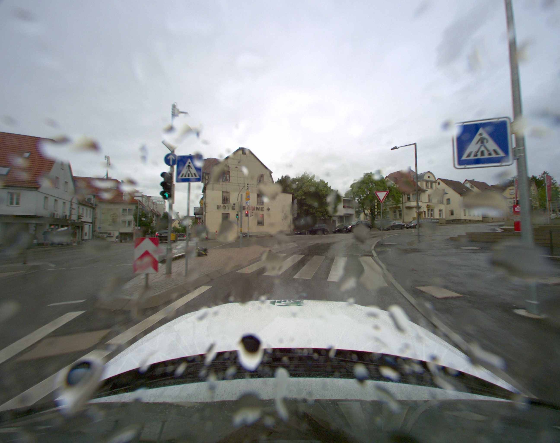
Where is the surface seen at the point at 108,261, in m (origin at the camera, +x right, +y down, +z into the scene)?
(-3.45, 0.81, 4.12)

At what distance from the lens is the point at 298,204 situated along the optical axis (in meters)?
35.9

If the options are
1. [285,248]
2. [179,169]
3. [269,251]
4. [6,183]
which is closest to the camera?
[179,169]

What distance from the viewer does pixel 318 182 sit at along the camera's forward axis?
124 ft

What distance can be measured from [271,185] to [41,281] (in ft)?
92.1

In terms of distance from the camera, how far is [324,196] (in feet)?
125

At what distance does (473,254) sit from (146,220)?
189 feet

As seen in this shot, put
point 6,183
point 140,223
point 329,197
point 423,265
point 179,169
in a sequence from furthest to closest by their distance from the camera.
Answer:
point 140,223 → point 329,197 → point 6,183 → point 423,265 → point 179,169

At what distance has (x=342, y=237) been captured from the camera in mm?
19422

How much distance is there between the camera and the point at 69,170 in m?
27.6

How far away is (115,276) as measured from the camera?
413 cm

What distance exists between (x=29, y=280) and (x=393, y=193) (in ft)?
159

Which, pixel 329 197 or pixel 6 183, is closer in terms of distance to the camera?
pixel 6 183

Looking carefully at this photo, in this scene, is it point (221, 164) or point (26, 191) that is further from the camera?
point (26, 191)

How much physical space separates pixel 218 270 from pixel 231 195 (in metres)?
24.9

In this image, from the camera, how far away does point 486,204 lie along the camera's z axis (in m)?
59.0

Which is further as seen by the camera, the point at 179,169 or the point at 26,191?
the point at 26,191

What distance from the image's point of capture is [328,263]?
7.58 metres

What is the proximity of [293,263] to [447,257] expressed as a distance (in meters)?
5.81

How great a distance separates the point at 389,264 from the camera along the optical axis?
7.23 metres

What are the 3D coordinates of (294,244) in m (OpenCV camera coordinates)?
(0.65, 1.56, 13.49)

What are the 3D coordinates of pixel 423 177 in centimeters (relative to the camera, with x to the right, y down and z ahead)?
(267, -80, 399)

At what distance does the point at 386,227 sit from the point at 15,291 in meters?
34.5
